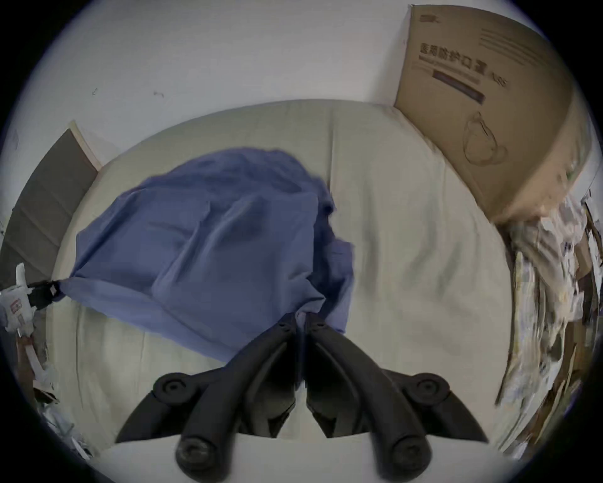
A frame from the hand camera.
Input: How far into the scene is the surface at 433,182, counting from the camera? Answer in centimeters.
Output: Somewhere near 27.6 cm.
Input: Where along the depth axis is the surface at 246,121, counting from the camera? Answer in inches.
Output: Roughly 16.4 in from the viewpoint.
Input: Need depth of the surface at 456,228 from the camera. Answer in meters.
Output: The camera is 0.223 m from the surface at 456,228.
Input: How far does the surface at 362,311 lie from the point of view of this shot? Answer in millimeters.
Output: I'd estimate 173 mm.
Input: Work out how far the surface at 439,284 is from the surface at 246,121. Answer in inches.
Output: About 22.4 in, straight-line.
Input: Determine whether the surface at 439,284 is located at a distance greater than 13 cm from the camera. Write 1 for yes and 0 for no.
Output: 1
